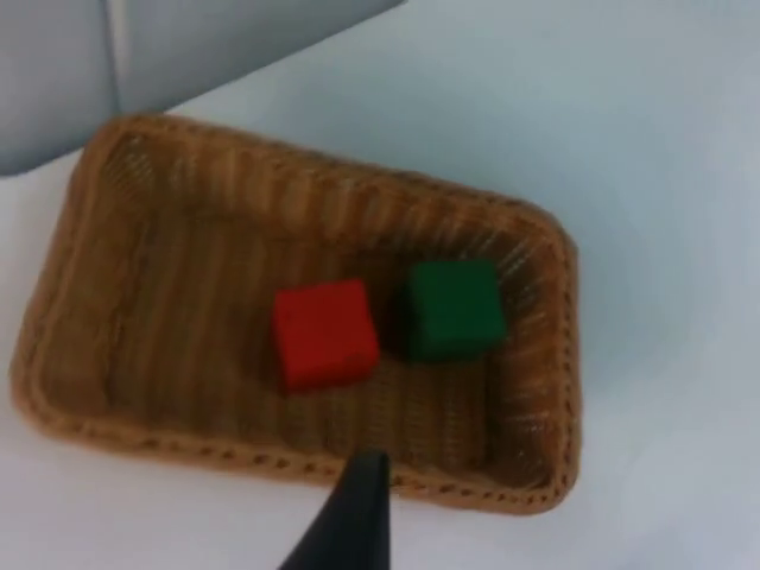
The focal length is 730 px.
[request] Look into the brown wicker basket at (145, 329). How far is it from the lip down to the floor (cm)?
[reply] 5.6
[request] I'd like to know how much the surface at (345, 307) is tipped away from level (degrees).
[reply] 1
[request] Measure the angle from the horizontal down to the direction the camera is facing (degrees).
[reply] 61
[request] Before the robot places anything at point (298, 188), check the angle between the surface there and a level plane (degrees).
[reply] 71
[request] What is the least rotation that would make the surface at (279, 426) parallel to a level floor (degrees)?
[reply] 3
